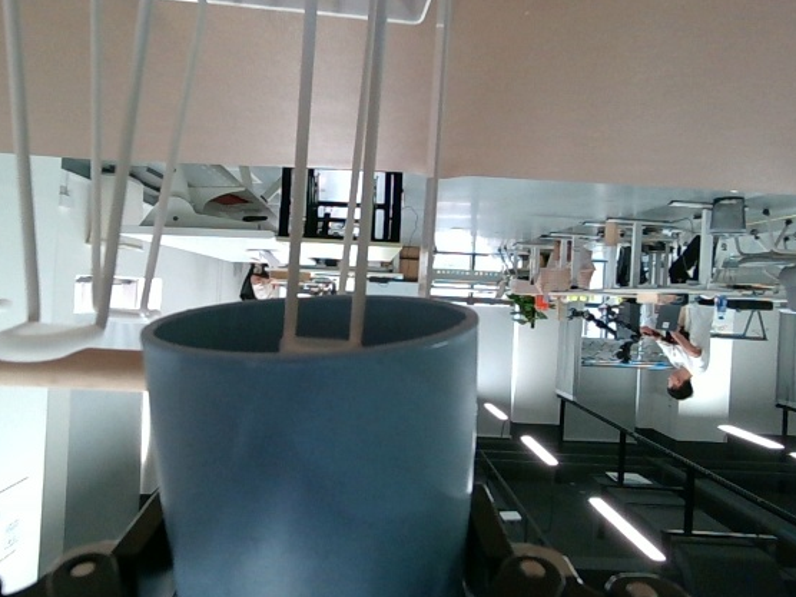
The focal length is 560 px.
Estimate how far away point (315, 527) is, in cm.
9.9
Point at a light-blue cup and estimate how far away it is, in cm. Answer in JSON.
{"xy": [317, 468], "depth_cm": 9.7}
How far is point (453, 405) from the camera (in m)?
0.11
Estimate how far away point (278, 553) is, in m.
0.10
